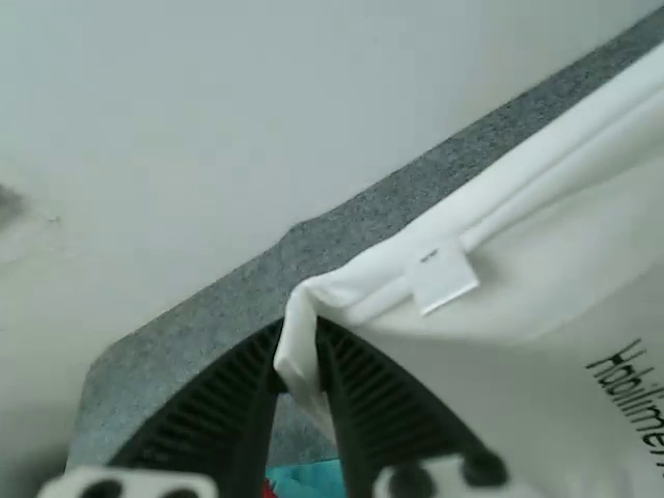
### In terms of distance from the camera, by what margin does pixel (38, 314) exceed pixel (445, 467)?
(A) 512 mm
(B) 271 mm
A

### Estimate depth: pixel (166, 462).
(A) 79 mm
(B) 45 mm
A

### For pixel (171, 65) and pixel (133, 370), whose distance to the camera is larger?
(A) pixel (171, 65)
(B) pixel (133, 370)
B

